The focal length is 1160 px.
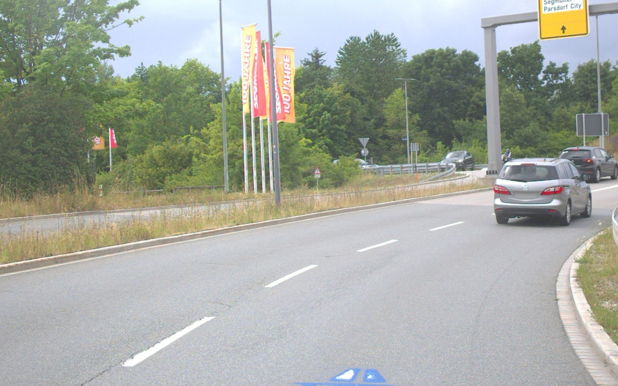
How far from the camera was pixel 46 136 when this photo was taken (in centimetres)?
3740

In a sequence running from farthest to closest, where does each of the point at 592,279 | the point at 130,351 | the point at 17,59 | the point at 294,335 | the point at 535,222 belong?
the point at 17,59, the point at 535,222, the point at 592,279, the point at 294,335, the point at 130,351

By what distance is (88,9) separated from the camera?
1561 inches

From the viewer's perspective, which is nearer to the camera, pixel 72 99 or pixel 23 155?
pixel 23 155

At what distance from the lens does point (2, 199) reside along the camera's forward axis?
31.5 metres

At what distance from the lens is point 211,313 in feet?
40.1

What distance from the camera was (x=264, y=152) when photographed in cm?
5633

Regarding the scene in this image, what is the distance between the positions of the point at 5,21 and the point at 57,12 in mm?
2841

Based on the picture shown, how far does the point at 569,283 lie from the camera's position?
16.0 m

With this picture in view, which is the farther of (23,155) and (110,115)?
(110,115)

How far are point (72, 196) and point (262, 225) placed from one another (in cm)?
820

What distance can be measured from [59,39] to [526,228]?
872 inches

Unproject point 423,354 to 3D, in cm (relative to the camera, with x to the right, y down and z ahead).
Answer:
(96, 135, 980)

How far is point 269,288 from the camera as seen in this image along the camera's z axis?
1485 cm

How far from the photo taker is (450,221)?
1130 inches

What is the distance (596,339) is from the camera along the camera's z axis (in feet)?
35.5

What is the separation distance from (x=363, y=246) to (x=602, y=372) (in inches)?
497

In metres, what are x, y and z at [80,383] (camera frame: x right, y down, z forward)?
(-1.64, 1.36, 8.36)

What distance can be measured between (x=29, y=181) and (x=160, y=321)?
2610 cm

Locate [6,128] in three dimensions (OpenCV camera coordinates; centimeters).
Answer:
(-931, -199, 3570)

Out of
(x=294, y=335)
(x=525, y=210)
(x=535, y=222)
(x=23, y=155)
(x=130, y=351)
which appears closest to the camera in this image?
(x=130, y=351)

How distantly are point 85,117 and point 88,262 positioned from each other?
2167cm
